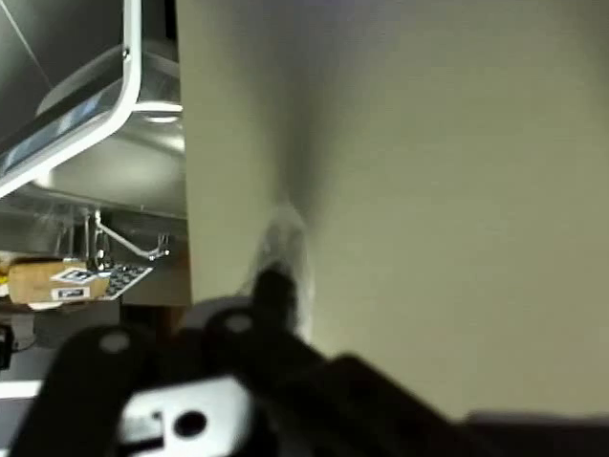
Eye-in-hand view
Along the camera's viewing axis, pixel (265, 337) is 4.5 inches out.
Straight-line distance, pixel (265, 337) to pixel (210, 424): 0.6 inches.
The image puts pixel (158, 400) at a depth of 4.2 inches.
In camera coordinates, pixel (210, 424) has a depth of 4.4 inches.
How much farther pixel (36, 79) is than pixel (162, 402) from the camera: 41.6 inches.
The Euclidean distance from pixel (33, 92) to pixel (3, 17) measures 5.2 inches.
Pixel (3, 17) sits 45.3 inches from the camera.
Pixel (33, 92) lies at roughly 45.2 inches from the camera.
